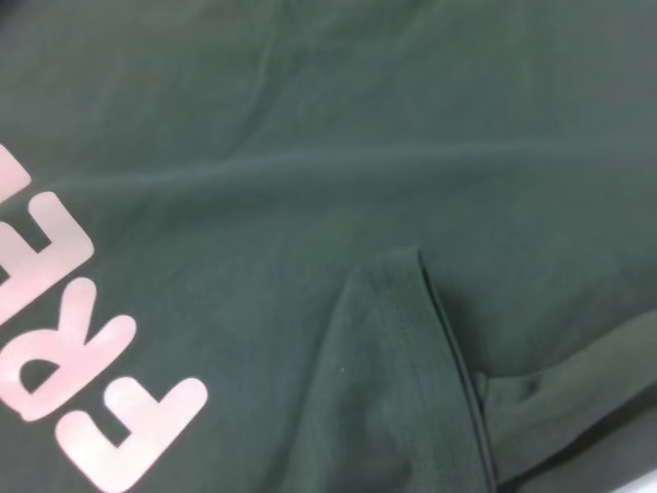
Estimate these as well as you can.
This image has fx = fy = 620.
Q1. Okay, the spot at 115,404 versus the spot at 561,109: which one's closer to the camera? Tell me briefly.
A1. The spot at 115,404, I think.

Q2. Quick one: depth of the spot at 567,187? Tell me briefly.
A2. It's roughly 24.2 cm from the lens.

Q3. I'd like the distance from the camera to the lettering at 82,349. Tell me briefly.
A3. Approximately 22.8 cm.

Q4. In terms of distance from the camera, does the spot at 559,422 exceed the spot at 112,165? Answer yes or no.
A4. no

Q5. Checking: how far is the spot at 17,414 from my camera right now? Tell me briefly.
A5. It's roughly 22.0 cm from the lens.

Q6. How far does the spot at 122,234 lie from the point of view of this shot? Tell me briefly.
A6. The spot at 122,234 sits about 24.4 cm away.

